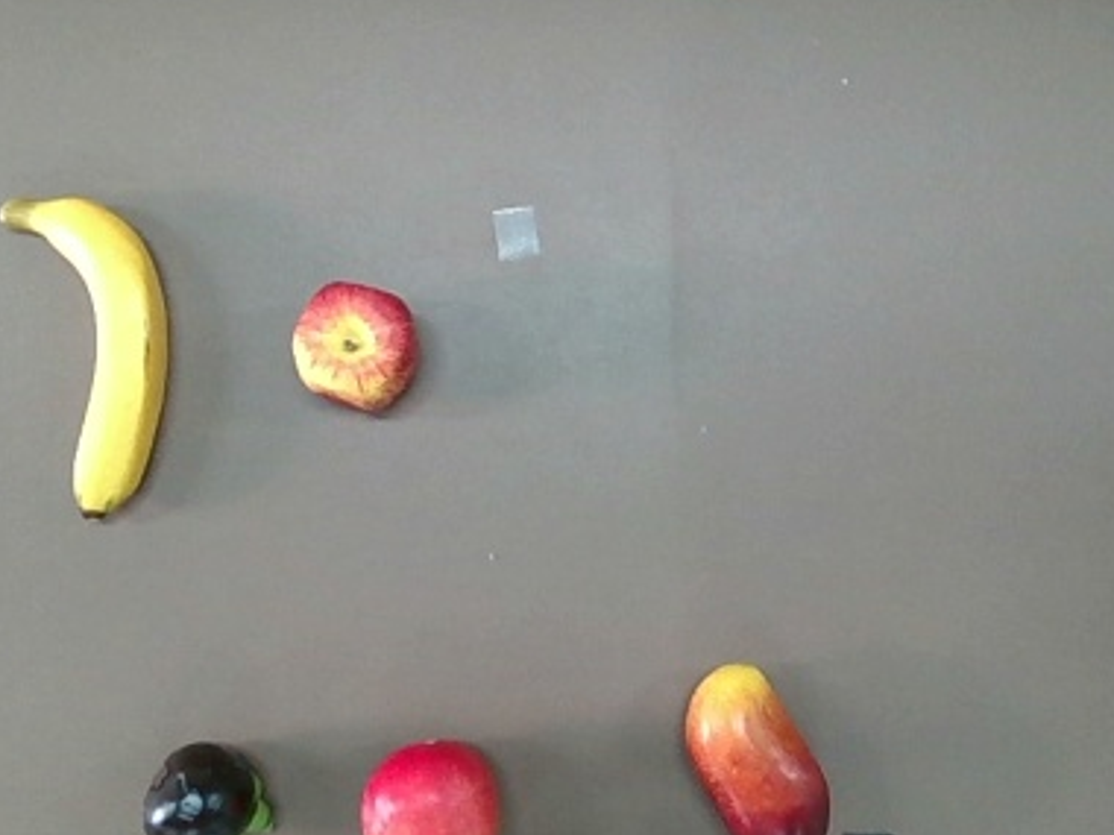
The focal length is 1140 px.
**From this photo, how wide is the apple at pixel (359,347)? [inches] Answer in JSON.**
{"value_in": 2.7}

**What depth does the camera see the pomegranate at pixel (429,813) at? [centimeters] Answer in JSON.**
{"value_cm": 61.1}

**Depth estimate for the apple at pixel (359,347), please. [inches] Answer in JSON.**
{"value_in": 24.2}

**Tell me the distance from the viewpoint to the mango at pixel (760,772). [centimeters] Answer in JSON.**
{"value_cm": 62.3}

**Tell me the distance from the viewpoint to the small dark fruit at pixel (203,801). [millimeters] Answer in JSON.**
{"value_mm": 624}

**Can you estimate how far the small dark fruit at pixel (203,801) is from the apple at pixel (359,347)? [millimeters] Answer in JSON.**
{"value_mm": 265}

